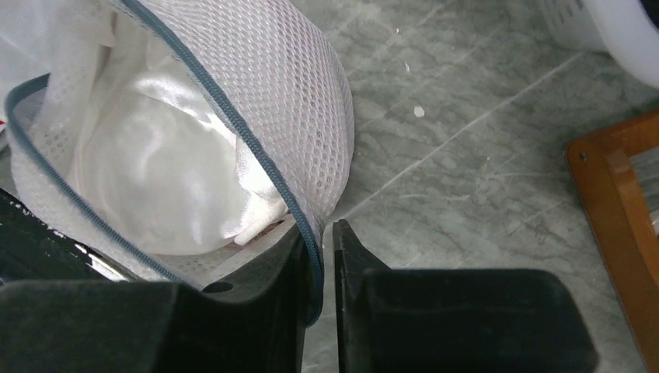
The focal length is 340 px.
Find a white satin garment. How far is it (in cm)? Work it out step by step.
Location: (170, 178)
Endpoints: (95, 83), (221, 246)
Apparent span = √((221 - 95)² + (246 - 83)²) = 206 px
True span ≈ 10.1 cm
Distance from the camera = focal length × true span / apparent span = 340 × 10.1 / 206 = 16.7 cm
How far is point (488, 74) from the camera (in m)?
0.216
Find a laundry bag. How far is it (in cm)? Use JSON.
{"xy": [182, 126], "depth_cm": 17.4}
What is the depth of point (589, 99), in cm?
21.1
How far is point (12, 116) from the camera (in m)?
0.145
